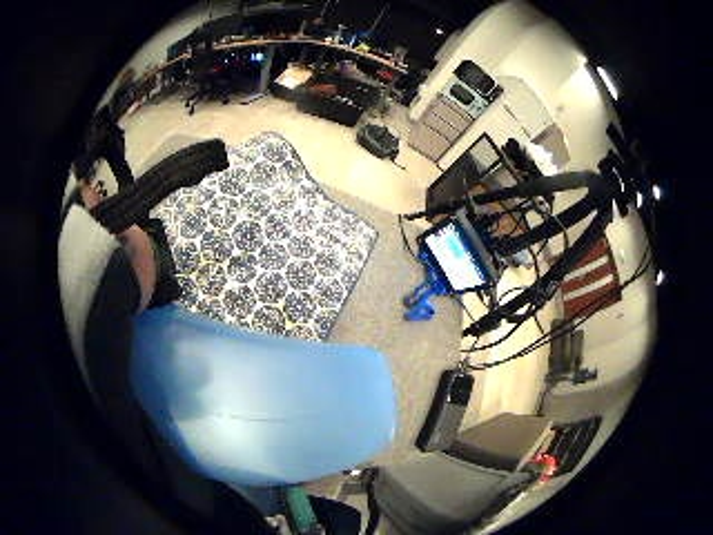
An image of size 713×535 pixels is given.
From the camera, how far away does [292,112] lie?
1241 millimetres

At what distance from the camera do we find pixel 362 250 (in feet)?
0.85

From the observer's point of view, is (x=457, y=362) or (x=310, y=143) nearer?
(x=457, y=362)

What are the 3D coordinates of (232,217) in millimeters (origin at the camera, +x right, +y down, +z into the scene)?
(-162, -51, 174)

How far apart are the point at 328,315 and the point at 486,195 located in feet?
1.09

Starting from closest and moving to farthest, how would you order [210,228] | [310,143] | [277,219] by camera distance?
[210,228] < [277,219] < [310,143]

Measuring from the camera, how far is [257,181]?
7.54 inches

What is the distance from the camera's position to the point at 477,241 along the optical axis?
8.80 inches

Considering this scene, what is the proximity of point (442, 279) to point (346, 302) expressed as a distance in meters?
0.19

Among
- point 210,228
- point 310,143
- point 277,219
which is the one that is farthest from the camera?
point 310,143

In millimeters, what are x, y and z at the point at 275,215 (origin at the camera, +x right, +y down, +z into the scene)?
(-120, -59, 213)

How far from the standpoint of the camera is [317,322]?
0.653ft

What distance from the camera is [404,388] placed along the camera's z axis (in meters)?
0.21

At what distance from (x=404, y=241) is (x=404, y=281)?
0.254ft

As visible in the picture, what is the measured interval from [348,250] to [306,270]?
0.07 m

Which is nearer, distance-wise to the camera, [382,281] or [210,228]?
[210,228]

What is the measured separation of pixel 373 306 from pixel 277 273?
14.0 centimetres

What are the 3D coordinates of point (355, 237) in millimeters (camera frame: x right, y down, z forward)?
(-10, -32, 265)

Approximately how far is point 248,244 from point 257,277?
44mm

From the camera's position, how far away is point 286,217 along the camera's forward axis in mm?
224

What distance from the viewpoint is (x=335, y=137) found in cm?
124.6

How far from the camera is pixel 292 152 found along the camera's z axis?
0.713 ft
